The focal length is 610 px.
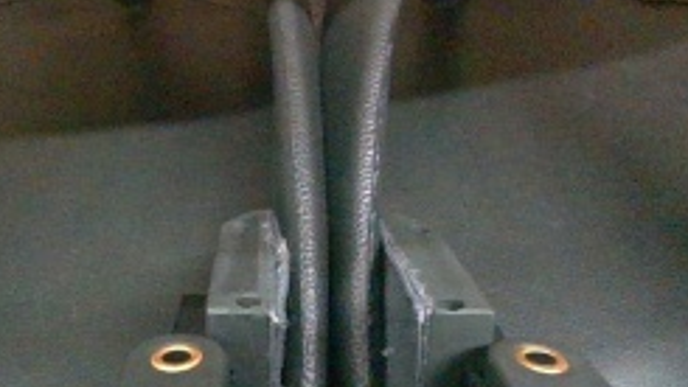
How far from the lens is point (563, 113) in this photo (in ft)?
0.610

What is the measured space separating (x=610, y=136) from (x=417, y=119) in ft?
0.183

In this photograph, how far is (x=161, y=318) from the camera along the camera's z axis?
0.125 m

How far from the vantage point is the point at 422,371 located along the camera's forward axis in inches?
3.01

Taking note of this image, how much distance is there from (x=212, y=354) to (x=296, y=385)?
0.79 inches

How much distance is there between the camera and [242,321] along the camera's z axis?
71 mm

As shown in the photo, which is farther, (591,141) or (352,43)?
(591,141)

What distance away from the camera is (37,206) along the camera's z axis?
0.467ft

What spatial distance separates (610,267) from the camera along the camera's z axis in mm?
160

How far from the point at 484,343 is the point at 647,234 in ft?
0.364

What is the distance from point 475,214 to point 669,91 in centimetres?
7.9

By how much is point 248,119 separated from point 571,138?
9.1cm

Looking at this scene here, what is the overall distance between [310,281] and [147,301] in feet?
0.183

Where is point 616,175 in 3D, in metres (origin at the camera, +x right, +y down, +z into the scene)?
(0.074, -0.004, 0.178)

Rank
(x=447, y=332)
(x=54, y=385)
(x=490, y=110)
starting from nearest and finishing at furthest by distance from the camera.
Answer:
(x=447, y=332) < (x=54, y=385) < (x=490, y=110)

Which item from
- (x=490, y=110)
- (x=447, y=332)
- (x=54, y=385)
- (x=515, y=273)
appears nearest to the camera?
(x=447, y=332)

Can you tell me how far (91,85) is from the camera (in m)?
0.168

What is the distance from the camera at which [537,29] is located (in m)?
0.200

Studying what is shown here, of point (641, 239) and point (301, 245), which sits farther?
point (641, 239)

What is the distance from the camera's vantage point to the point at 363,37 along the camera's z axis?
11.3 centimetres

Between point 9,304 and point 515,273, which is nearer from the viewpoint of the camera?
point 9,304

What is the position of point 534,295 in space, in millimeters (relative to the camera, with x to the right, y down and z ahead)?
(45, 25, 151)

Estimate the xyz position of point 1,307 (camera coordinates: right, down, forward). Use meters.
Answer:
(-0.073, 0.024, 0.120)
